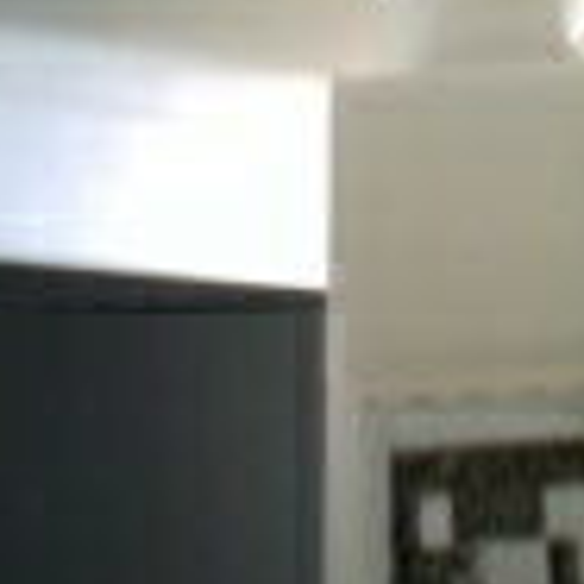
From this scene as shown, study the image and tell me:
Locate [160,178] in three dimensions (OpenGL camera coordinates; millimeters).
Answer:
(-18, 9, -142)

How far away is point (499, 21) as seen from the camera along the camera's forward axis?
0.272 feet

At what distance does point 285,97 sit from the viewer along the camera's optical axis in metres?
0.134

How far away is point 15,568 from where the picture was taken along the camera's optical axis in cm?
25.4

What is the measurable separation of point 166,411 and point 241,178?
8.7cm

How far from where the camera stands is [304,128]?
0.137 m

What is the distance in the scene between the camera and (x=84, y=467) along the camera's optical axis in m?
0.234

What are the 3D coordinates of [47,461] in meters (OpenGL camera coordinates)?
(-0.053, -0.021, -0.233)

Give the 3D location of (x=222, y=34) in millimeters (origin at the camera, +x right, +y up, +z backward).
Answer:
(-9, 19, -133)

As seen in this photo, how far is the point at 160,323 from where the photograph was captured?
20.9cm

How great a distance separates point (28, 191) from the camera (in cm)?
14.4

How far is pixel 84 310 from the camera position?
0.679 feet

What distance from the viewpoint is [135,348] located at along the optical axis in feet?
0.699
